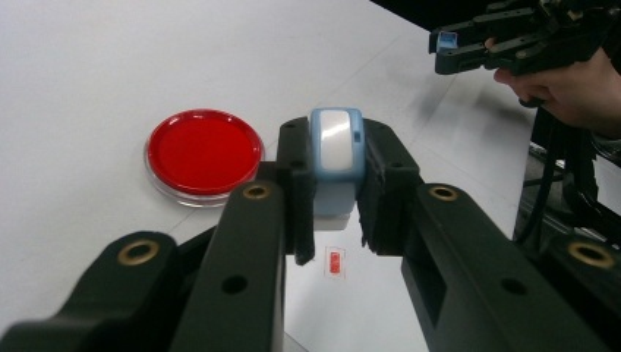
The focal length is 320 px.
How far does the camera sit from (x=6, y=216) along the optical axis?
6.82 inches

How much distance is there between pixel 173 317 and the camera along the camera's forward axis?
62 mm

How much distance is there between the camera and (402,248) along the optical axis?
0.091m

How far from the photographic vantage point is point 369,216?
9.4cm

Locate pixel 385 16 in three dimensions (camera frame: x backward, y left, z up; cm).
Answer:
(-45.9, -10.9, 23.1)

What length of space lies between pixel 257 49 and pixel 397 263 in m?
0.250

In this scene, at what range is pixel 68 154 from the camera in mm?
205

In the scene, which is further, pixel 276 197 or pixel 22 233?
pixel 22 233

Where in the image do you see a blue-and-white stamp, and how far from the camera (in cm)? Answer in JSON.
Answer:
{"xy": [334, 156], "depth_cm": 9.8}

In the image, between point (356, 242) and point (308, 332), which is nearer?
point (308, 332)

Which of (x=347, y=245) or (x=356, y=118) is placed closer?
(x=356, y=118)

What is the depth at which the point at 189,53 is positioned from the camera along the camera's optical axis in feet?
0.975

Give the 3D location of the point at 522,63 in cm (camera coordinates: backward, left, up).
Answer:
(-26.7, -17.9, 9.5)

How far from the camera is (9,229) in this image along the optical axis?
0.170 m

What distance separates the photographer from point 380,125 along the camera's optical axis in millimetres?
109

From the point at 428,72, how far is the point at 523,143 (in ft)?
0.442

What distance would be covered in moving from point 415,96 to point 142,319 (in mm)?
351

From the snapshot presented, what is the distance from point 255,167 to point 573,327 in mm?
191
